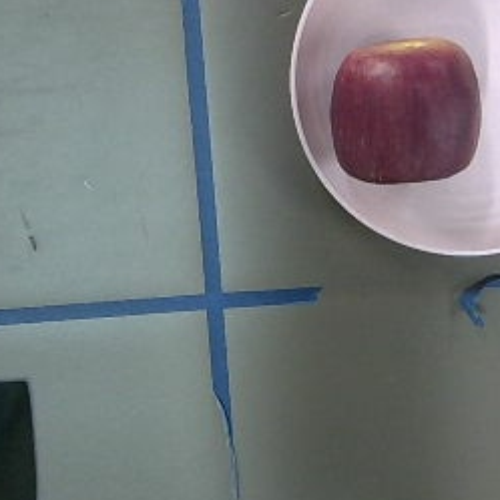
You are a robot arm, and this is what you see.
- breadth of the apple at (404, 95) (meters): 0.07
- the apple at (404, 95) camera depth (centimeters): 44
